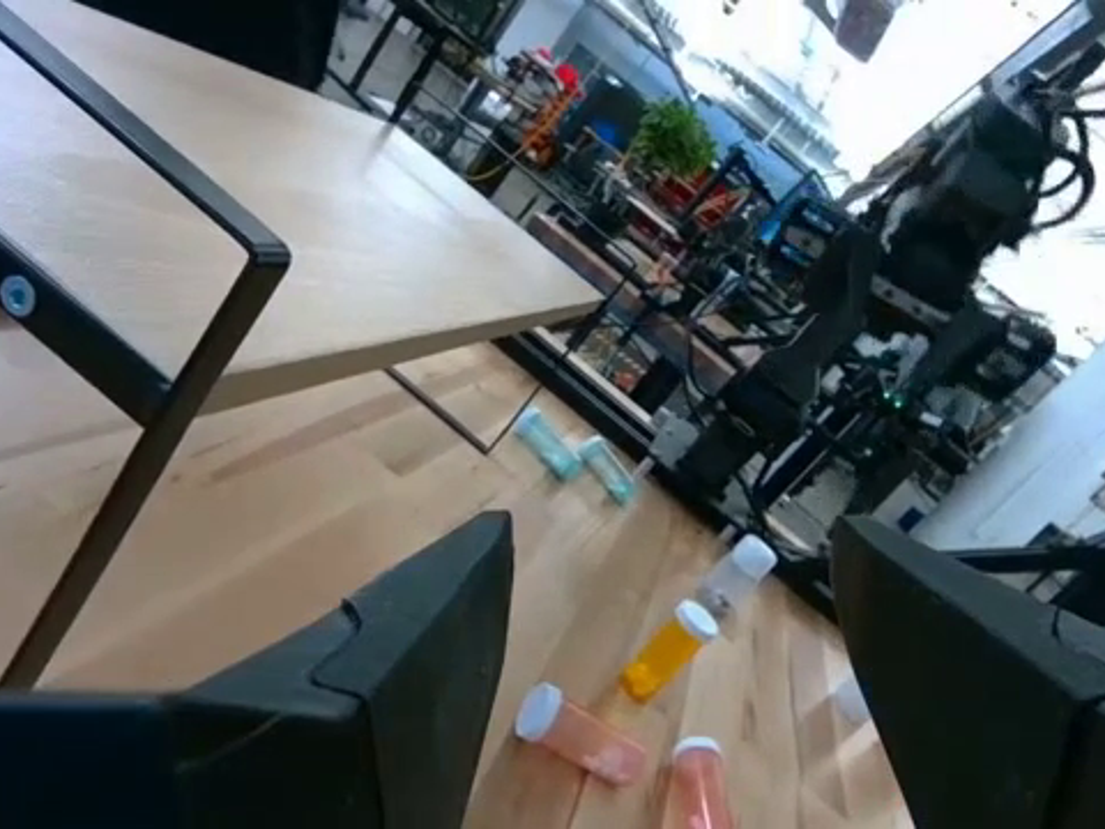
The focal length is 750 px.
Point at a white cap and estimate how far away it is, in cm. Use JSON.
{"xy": [546, 698], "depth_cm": 34.3}
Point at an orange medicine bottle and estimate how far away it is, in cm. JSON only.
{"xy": [689, 632], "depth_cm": 41.3}
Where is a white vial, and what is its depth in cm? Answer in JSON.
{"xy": [744, 565], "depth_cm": 59.2}
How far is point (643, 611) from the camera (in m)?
0.514
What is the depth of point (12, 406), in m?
0.301
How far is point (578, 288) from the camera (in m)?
0.470
